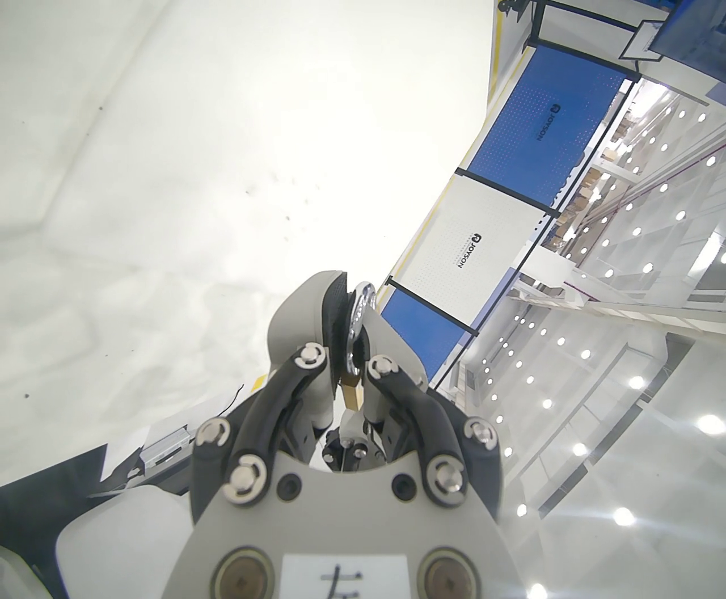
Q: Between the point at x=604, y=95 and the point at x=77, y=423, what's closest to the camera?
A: point at x=77, y=423
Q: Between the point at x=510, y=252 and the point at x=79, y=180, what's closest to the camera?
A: point at x=79, y=180
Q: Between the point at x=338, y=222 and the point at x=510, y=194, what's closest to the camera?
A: point at x=338, y=222
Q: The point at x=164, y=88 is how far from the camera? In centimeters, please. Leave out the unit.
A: 12.0
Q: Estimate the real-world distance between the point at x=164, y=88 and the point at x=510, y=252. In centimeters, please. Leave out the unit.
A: 316.0
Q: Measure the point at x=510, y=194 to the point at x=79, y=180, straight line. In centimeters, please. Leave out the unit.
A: 330.0
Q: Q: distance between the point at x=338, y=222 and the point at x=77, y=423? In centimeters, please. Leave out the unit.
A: 30.3
